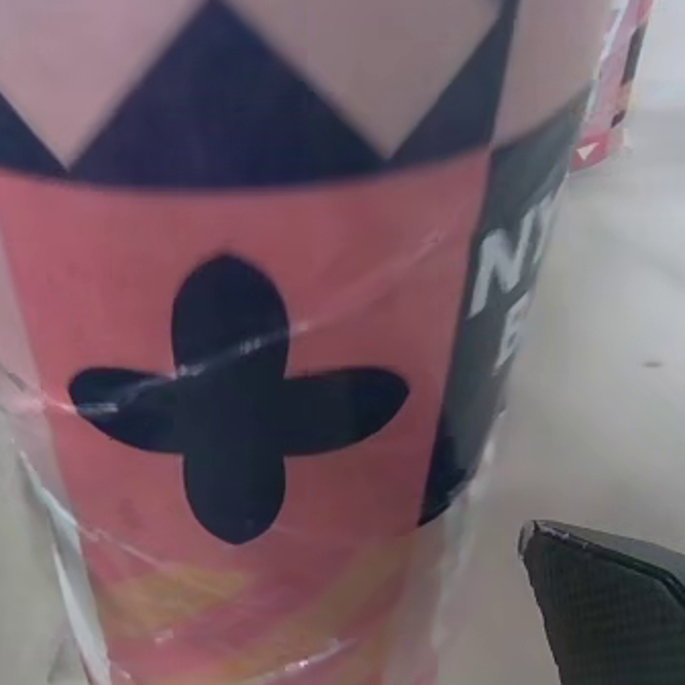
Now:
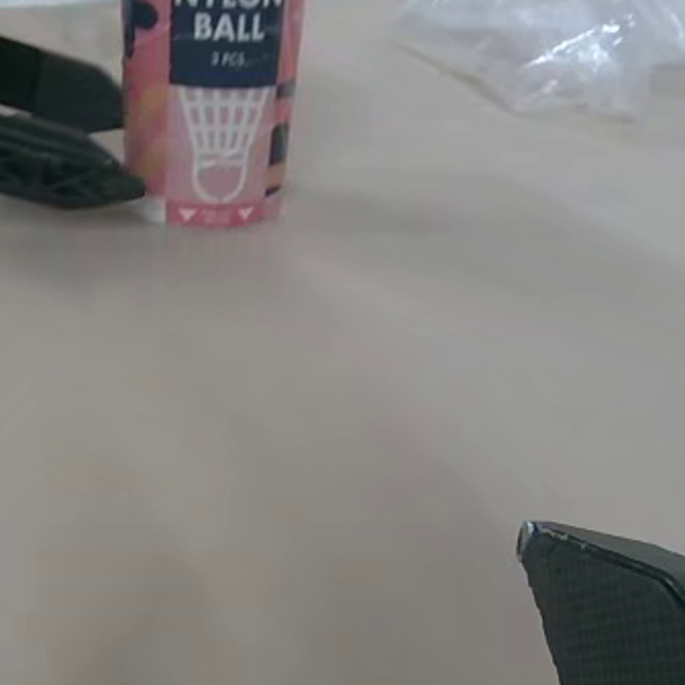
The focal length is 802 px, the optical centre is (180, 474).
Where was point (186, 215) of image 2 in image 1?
hidden
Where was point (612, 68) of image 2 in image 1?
out of view
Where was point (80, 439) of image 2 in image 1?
hidden
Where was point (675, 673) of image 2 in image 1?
on the gripper
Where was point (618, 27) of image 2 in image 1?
out of view
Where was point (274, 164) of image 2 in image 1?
[625, 82]
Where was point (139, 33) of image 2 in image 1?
out of view
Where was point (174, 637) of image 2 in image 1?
out of view
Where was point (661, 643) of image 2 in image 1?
on the gripper
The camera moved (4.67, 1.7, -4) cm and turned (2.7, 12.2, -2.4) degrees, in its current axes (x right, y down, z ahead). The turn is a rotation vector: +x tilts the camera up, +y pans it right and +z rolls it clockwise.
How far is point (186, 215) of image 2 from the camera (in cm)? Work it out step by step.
In image 1: hidden, so can't triangulate
Estimated depth ≈ 30.7 cm
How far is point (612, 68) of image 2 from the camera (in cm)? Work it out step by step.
In image 1: out of view, so can't triangulate
Estimated depth ≈ 46.2 cm
